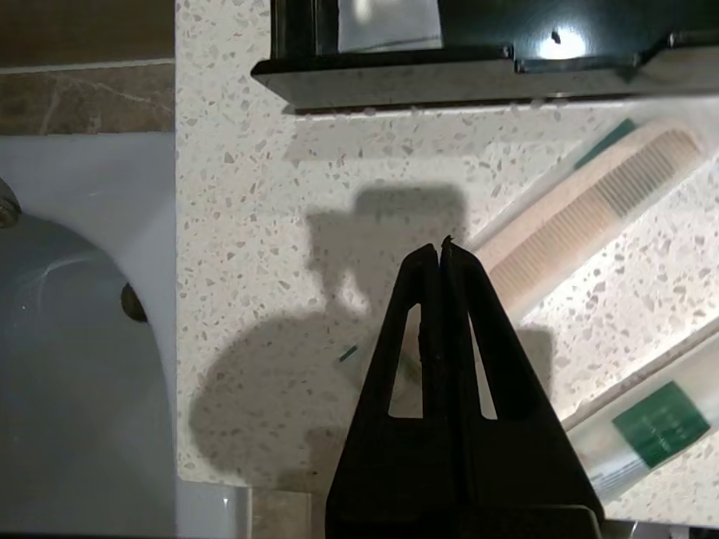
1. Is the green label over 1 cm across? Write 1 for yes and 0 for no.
1
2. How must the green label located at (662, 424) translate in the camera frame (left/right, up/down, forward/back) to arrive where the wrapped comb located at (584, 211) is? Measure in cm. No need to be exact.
2 cm left, 8 cm up, 1 cm forward
